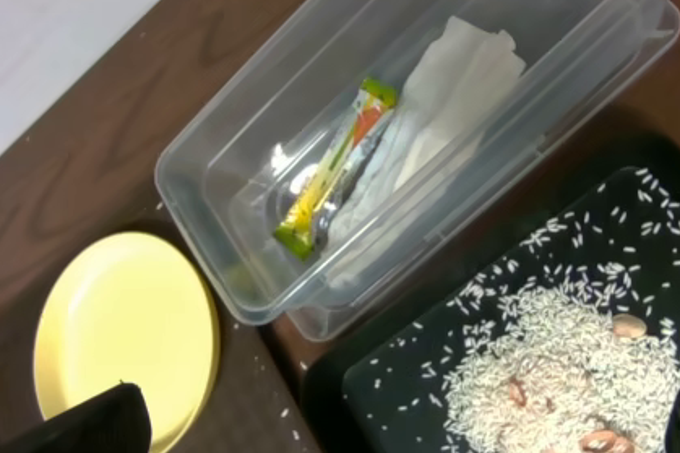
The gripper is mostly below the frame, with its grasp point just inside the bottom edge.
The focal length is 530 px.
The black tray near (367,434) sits 27.9 cm from the gripper's fingertips.
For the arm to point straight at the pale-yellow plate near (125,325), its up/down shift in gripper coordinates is 17.5 cm down.
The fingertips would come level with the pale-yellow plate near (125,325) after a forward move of 29.5 cm.
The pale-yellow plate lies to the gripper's left.
